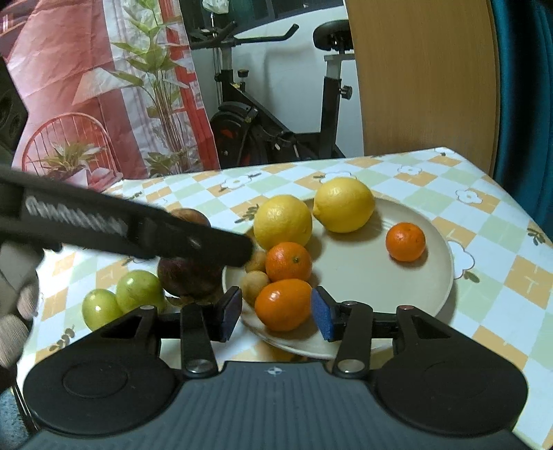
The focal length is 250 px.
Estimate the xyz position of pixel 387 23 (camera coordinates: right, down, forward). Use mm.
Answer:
(222, -400, 349)

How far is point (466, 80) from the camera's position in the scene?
319 millimetres

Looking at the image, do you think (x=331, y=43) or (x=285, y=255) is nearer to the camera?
(x=285, y=255)

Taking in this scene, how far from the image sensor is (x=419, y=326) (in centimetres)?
7.4

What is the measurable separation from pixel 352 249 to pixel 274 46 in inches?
51.78

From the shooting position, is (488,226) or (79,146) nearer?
(488,226)

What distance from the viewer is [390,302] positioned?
0.578 feet

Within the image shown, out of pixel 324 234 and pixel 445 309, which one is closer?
pixel 445 309

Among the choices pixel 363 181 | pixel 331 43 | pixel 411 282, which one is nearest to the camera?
pixel 411 282

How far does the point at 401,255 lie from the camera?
0.198 metres

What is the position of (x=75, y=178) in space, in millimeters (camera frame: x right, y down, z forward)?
(-768, -189, 768)

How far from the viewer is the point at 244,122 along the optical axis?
3.698 ft

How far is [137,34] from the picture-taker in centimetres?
74.8

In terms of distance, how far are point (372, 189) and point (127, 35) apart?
1125 millimetres

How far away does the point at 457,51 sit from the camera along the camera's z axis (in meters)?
0.296

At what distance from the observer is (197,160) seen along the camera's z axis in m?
1.186

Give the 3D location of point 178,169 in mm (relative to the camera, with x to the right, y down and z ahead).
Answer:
(-442, -269, 1126)

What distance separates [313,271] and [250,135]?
1.076 metres

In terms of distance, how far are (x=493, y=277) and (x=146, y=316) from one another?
0.255 m

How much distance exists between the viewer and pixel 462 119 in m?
0.370

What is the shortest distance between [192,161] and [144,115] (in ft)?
1.085

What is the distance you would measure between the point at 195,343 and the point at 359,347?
47 mm

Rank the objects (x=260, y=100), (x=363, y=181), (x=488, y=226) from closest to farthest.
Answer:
(x=488, y=226) < (x=363, y=181) < (x=260, y=100)
